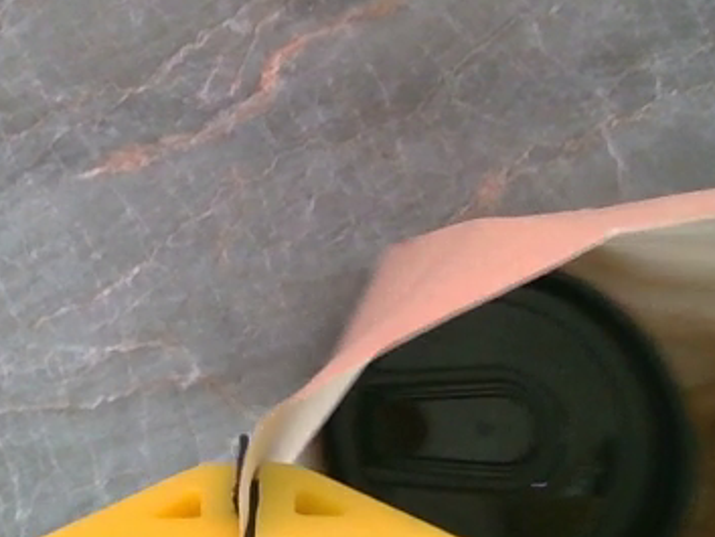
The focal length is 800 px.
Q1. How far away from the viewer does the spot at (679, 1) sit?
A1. Its depth is about 15.6 inches.

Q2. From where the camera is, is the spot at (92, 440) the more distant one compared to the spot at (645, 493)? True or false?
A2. true

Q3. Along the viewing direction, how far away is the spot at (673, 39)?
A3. Roughly 15.6 inches from the viewpoint.

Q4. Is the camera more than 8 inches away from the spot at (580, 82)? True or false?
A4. true

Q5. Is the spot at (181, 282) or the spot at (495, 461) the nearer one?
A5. The spot at (495, 461), it seems.

